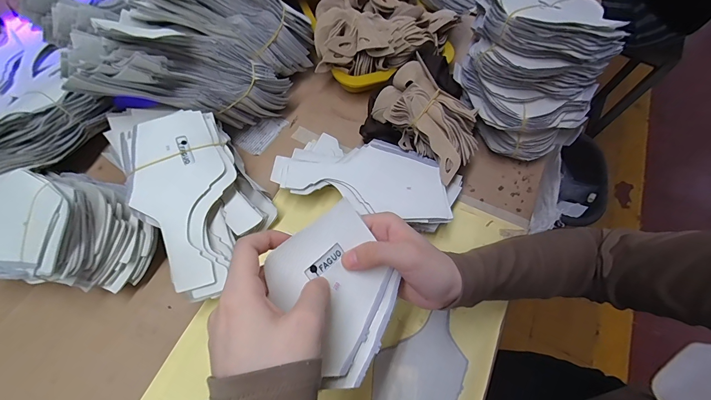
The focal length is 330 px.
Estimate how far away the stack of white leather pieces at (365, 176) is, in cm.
42.2
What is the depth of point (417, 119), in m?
0.397
